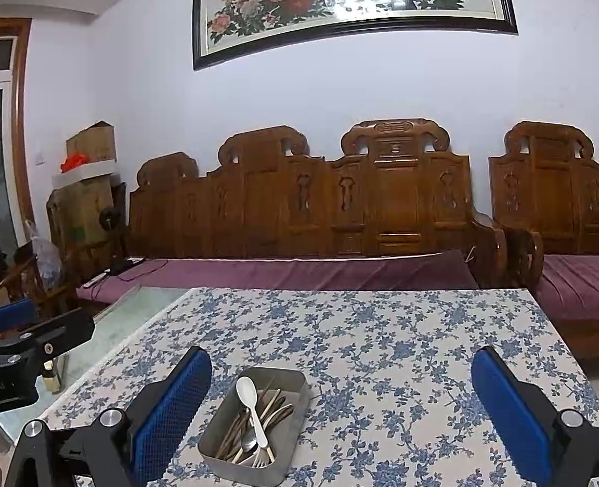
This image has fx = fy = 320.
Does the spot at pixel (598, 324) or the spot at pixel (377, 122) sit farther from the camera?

the spot at pixel (377, 122)

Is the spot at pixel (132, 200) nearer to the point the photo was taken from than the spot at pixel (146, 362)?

no

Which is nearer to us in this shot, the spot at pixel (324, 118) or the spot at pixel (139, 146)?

the spot at pixel (324, 118)

